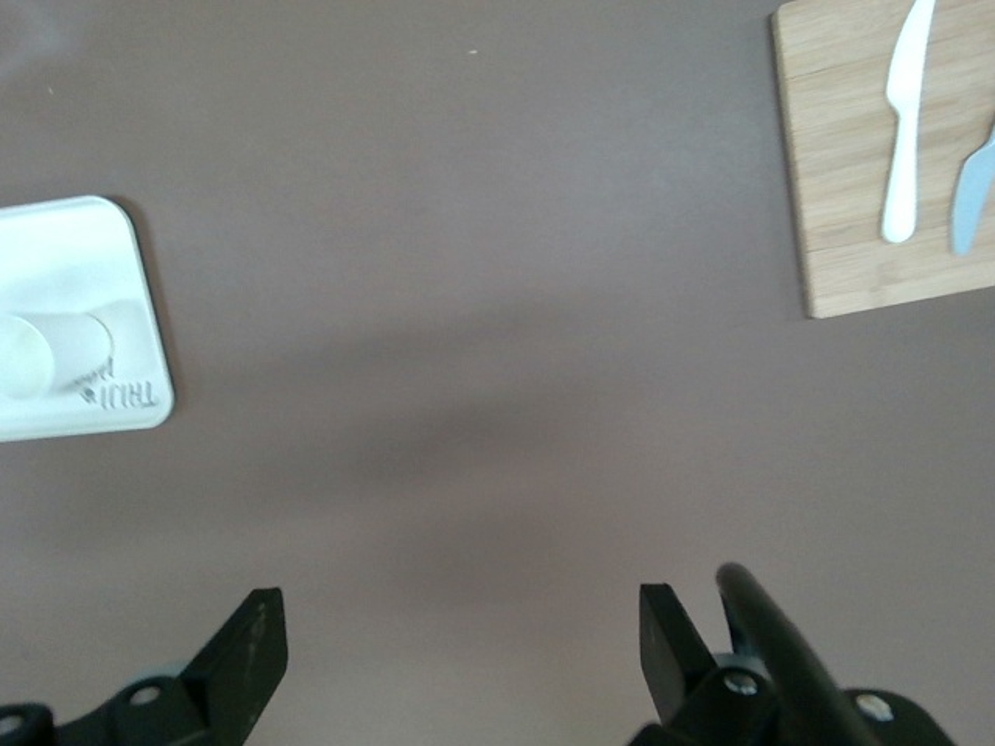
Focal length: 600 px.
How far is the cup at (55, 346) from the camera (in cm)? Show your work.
Actual size ≈ 6.8 cm
Opposite edges: (55, 314), (55, 390)
Size in the image = 390 − 314 = 76 px
Depth = focal length × actual size / size in the image = 600 × 6.8 / 76 = 53.7 cm
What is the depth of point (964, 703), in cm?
55.7
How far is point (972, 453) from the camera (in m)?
0.51
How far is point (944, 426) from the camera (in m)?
0.50
